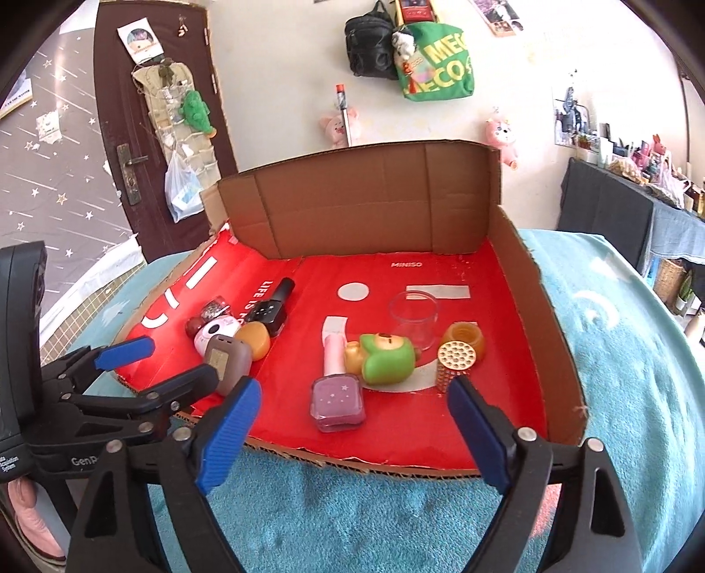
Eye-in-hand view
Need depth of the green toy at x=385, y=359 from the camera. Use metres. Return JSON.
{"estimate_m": 0.168}
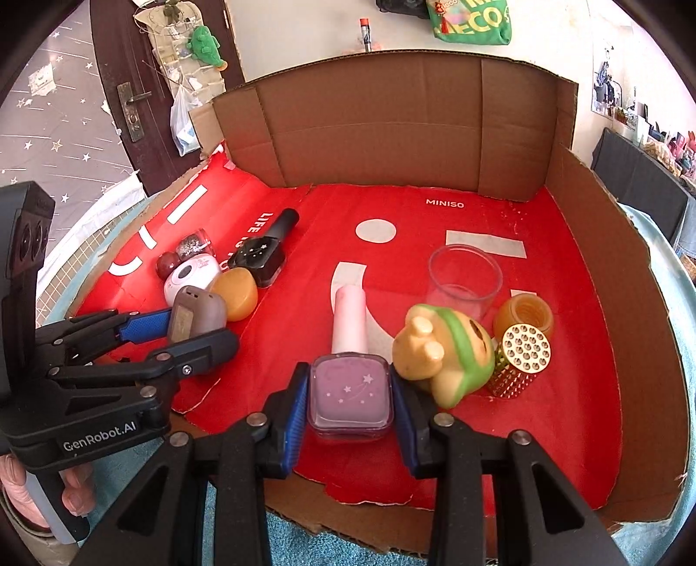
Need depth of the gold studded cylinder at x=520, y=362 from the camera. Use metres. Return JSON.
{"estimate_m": 0.094}
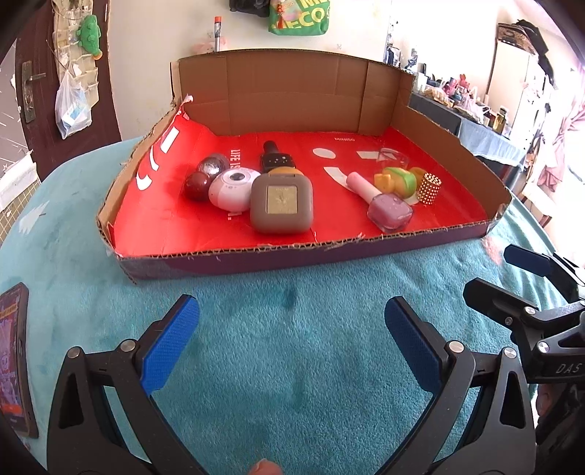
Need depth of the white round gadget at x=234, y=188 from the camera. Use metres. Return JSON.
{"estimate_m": 0.183}
